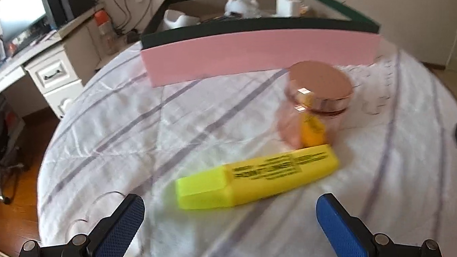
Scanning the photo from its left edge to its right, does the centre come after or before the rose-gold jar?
before
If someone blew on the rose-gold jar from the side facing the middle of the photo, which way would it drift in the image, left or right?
right
